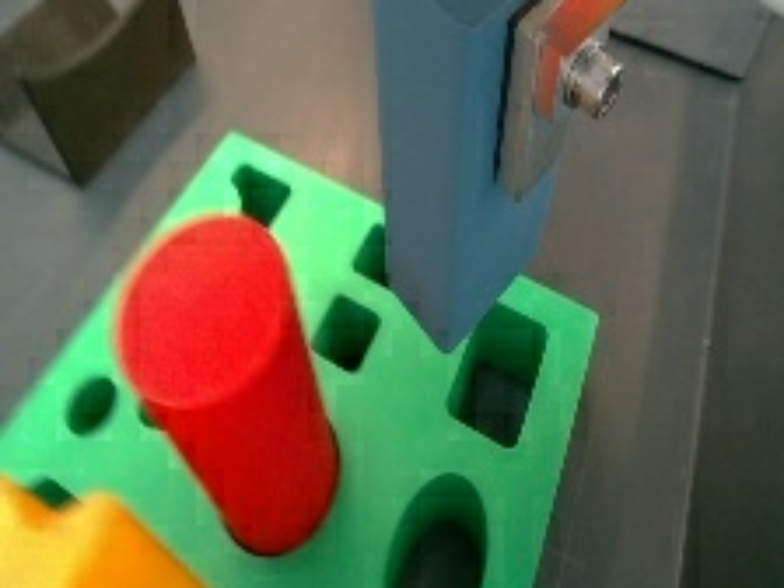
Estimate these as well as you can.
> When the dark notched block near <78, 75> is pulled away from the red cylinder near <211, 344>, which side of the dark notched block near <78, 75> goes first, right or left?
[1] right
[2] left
[2]
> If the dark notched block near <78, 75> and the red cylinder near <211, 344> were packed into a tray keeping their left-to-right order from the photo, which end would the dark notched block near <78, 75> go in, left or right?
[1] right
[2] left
[2]
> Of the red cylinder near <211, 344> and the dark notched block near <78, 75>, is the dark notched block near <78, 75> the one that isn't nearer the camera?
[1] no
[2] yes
[2]
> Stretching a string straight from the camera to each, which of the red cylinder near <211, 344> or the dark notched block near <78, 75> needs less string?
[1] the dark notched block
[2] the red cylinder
[2]
